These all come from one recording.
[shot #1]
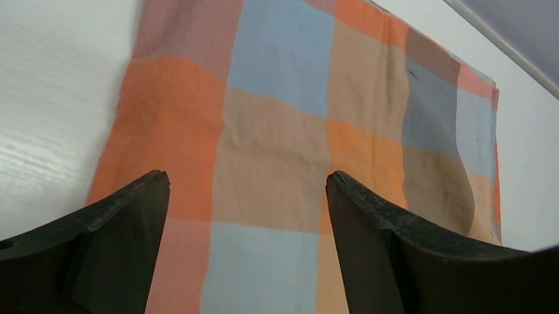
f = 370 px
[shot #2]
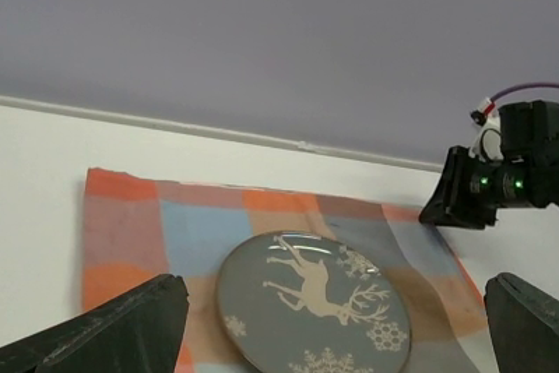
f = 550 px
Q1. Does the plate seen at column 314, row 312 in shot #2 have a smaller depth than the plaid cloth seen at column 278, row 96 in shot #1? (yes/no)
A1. No.

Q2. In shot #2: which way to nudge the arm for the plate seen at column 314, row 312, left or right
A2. Left.

